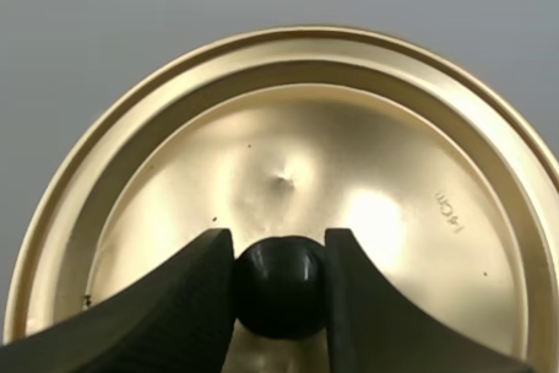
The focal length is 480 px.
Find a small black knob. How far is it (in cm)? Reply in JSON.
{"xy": [277, 275], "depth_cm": 11.5}
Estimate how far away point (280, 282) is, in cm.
11.5
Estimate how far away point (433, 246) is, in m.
0.141
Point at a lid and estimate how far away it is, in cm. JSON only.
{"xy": [299, 129], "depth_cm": 15.3}
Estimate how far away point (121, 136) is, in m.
0.146
